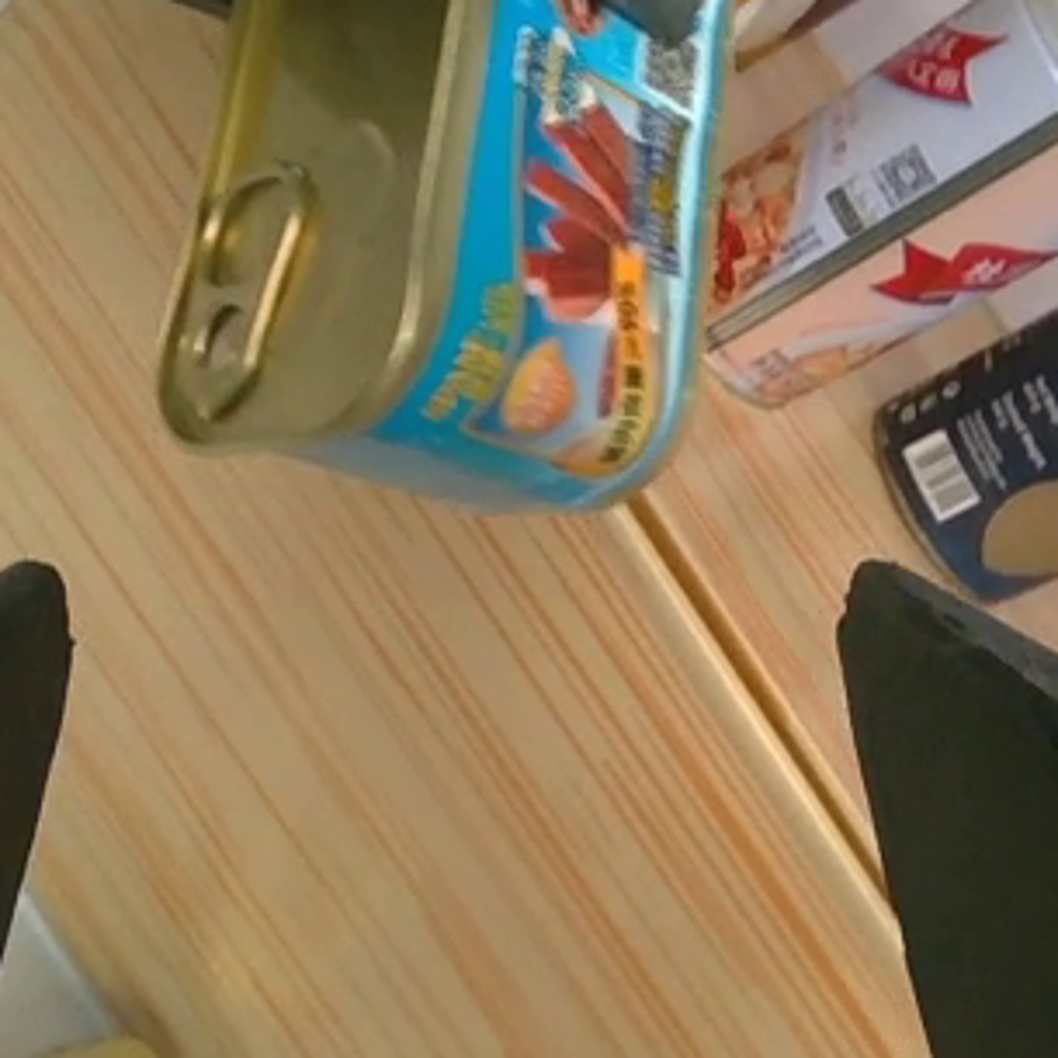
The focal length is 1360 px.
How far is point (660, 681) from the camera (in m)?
0.308
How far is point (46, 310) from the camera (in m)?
0.370
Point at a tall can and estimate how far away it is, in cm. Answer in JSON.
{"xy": [1018, 130], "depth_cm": 30.4}
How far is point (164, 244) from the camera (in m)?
0.340
